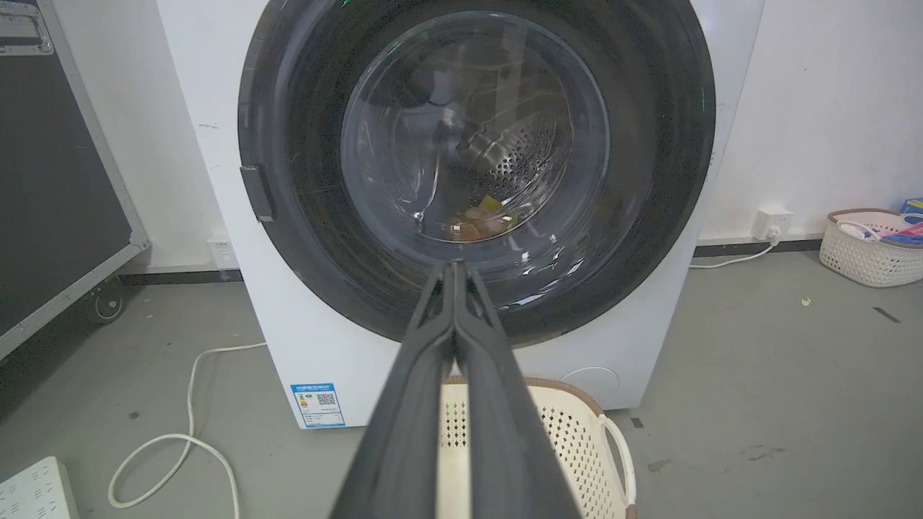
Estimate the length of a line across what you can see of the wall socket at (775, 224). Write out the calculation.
Real size ≈ 10.8 cm
Endpoints: (753, 224), (789, 224)
Apparent size = 789 - 753 = 36 px
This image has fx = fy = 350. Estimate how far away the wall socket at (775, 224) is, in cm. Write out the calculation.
Distance from the camera = focal length * real size / apparent size = 350 * 10.8 / 36 = 105.0 cm
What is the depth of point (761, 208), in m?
1.04
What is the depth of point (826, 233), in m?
1.02
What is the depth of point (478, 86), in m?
0.39
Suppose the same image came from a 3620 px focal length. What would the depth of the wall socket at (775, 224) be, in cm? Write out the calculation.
Distance from the camera = focal length * real size / apparent size = 3620 * 10.8 / 36 = 1086.0 cm
